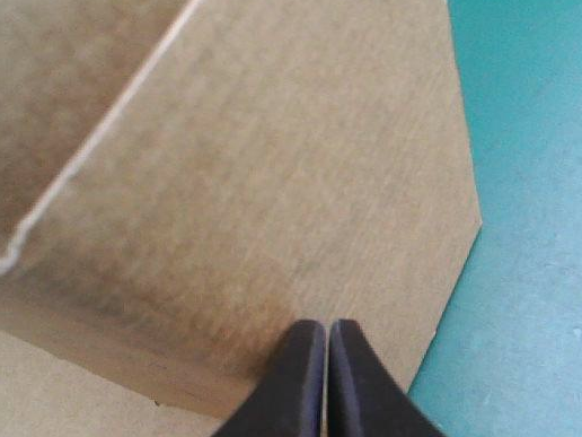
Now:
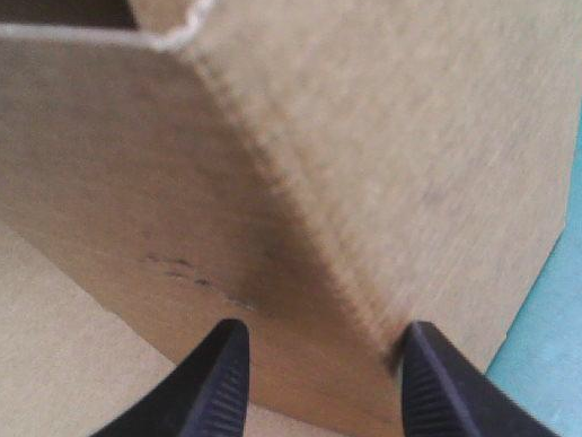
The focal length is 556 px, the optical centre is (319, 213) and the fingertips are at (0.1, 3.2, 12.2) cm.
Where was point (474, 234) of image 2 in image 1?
[367, 273]
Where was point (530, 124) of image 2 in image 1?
[408, 170]
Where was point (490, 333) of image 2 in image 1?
[413, 337]
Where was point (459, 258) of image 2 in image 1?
[355, 297]
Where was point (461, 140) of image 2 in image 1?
[325, 216]
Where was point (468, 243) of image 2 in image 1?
[363, 282]
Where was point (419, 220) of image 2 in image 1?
[296, 290]
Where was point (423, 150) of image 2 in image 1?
[282, 241]
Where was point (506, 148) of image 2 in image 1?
[386, 197]
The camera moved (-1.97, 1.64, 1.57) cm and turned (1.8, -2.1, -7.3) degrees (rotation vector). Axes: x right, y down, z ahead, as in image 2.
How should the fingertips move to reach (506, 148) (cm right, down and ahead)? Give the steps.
Same point in image 1: (386, 197)
Lens distortion: small
Without the rotation = (386, 197) rotated by (-1.8, 2.1, 7.3) degrees = (407, 224)
Shift in x = 407 - 506 = -99 px
Pixels from centre = 407 - 319 = 88 px
Depth = (focal length * move right - pixels from centre * move ahead) / shift = (556 * (-1.97) - 88 * 1.57) / (-99) = (-1095.32 - 138.16) / (-99) = -1233.48 / (-99) = 12.5 cm
Right of the camera = (x - centre x) * depth / focal length = (506 - 319) * 12.5 / 556 = 4.2 cm
Down from the camera = (y - centre y) * depth / focal length = (148 - 213) * 12.5 / 556 = -1.5 cm
From the fingertips = (right, down, depth) - fingertips = (4.2, -1.5, 12.5) - (0.1, 3.2, 12.2) = (4.1, -4.7, 0.3) cm
Between the fingers? no
